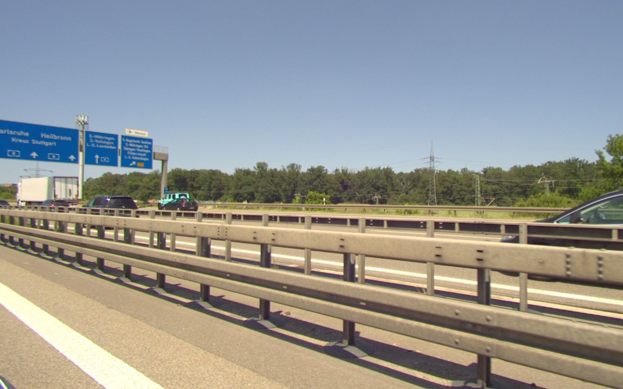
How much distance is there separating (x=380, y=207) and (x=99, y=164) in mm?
39328

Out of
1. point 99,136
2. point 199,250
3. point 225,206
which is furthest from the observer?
point 99,136

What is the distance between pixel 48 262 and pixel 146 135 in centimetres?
5207

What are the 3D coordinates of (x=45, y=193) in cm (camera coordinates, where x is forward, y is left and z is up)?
(5375, 3275, 15)

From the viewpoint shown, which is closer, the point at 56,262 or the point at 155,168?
the point at 56,262

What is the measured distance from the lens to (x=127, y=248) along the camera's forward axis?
43.9 feet

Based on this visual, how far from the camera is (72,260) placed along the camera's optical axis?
10.9 meters

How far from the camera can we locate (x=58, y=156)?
5149 centimetres

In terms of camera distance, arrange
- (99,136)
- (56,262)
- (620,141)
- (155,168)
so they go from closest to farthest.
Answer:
(56,262) < (620,141) < (99,136) < (155,168)

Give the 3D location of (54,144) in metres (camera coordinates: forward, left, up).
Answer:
(51.27, 30.26, 5.77)

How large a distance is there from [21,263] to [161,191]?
5276cm

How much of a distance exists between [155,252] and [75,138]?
48031mm

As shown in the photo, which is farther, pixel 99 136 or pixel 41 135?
pixel 99 136

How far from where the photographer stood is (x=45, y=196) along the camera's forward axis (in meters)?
53.7

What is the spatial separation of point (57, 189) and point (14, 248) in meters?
42.4

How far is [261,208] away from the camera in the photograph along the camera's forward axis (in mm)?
42696

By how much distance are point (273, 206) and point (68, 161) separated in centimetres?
2811

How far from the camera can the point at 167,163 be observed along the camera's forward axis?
61251mm

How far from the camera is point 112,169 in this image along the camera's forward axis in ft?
189

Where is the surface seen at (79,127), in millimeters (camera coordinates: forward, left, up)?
(52945, 28329, 7982)

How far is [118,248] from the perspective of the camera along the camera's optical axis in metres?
13.7

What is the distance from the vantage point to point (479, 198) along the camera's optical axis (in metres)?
57.8

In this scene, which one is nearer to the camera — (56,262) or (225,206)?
(56,262)
